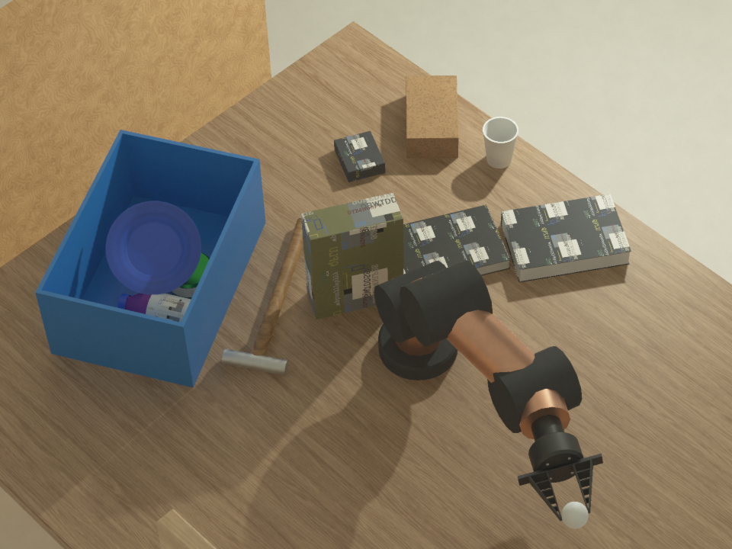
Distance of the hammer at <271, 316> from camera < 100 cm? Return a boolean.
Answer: false
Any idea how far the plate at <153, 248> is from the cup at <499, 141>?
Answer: roughly 69 cm
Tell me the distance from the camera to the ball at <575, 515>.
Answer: roughly 278 cm
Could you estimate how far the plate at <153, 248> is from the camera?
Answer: roughly 325 cm
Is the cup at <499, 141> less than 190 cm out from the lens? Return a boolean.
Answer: false
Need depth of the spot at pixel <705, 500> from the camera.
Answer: roughly 301 cm
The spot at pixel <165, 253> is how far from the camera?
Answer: roughly 325 cm
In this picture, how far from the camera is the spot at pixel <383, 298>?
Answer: roughly 309 cm
